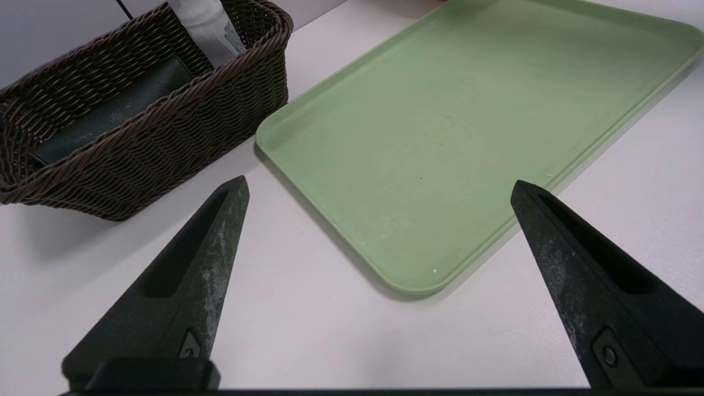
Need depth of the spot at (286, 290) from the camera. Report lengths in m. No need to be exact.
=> 0.28
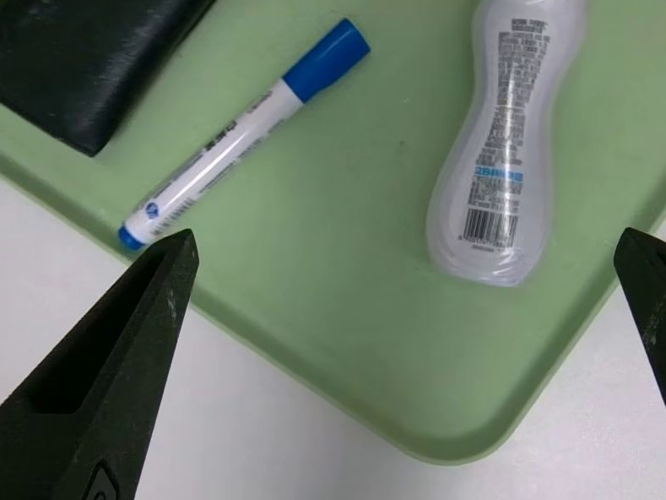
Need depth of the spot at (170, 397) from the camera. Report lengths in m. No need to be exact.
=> 0.28
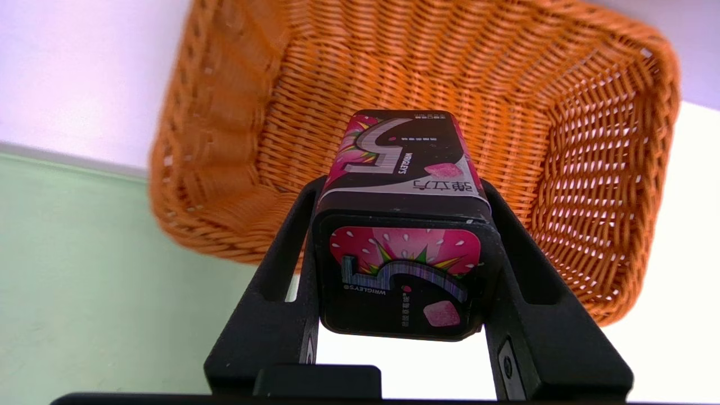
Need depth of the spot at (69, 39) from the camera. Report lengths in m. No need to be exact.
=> 0.26
